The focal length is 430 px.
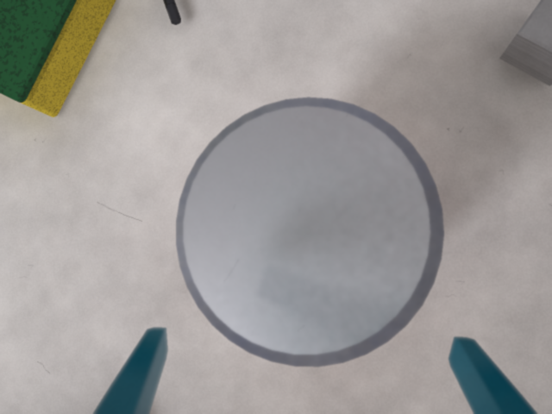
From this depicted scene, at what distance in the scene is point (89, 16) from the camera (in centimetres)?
24.8

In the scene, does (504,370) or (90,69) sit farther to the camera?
(90,69)

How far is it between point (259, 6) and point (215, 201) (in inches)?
6.56

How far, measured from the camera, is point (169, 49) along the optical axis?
0.252m

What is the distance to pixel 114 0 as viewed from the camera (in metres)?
0.259

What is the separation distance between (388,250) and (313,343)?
31mm

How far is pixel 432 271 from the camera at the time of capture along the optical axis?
0.110 metres

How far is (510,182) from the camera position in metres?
0.209

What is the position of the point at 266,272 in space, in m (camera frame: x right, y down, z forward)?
(-0.003, 0.017, 0.116)

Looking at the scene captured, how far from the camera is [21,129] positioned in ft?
0.871

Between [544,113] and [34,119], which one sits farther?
[34,119]

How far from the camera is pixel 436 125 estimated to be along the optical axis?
8.61 inches

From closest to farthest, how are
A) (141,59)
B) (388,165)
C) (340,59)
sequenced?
(388,165)
(340,59)
(141,59)

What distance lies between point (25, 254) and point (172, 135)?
113mm

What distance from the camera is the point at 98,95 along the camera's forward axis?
0.258 metres

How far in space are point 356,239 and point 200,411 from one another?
0.530 feet

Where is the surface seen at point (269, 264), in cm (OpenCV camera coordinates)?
(-0.2, 1.5, 11.6)
